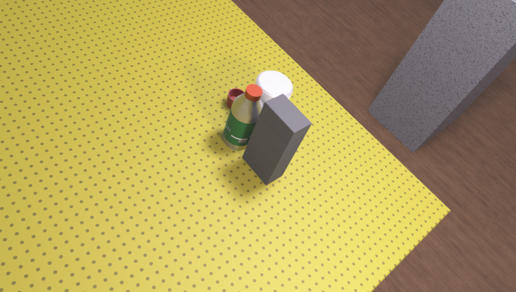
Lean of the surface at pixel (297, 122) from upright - 90°
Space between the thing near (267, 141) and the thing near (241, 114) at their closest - 13 mm
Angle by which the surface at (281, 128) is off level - 90°
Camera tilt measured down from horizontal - 50°
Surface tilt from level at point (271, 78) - 0°
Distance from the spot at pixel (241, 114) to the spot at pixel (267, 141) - 68 mm
